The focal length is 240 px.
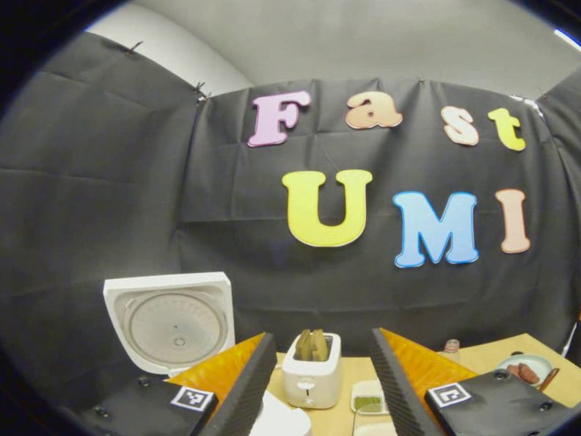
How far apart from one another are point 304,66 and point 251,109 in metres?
1.632

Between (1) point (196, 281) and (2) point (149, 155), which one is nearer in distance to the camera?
(1) point (196, 281)

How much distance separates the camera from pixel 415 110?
874 millimetres

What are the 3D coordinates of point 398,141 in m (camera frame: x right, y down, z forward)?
(0.452, -0.384, 0.880)

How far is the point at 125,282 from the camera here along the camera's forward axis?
304 mm

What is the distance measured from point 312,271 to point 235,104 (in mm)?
1064

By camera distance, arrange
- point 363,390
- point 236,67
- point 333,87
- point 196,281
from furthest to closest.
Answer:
point 236,67 > point 333,87 > point 363,390 > point 196,281

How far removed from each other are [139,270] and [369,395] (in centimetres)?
96.9

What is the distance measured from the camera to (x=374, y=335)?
12.8 cm

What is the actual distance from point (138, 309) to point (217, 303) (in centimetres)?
14.8

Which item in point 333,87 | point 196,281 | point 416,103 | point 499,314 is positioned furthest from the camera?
point 333,87

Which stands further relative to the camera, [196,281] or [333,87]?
[333,87]

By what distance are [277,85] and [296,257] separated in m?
1.033

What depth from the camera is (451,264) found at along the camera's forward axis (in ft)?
2.428

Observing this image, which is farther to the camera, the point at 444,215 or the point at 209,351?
the point at 444,215

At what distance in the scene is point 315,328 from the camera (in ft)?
2.753

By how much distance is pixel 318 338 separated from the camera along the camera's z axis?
52.6cm

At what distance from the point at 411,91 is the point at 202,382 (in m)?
1.309

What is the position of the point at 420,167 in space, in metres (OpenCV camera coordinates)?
(0.527, -0.246, 0.837)

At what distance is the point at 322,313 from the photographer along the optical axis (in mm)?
843

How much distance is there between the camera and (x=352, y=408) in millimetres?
387

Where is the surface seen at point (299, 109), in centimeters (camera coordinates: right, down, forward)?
(3.0, -59.9, 103.1)

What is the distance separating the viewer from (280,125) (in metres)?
1.052
